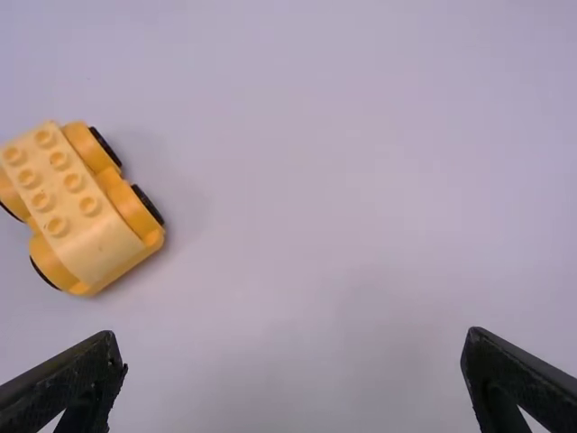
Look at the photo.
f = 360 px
* **far object the spot at pixel (209, 287) vs the spot at pixel (66, 75):** the spot at pixel (66, 75)
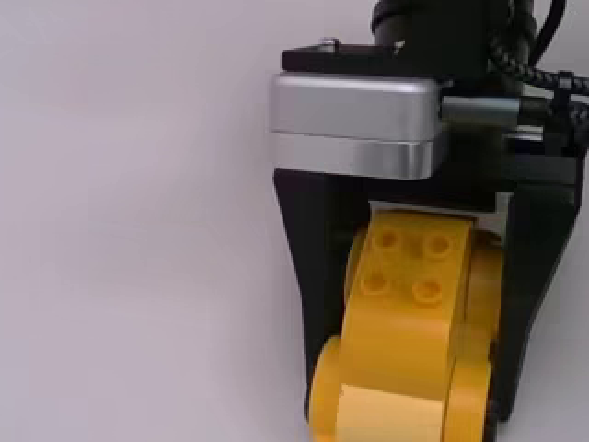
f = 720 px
* **far object the spot at pixel (229, 74) vs the spot at pixel (512, 15):** the spot at pixel (229, 74)
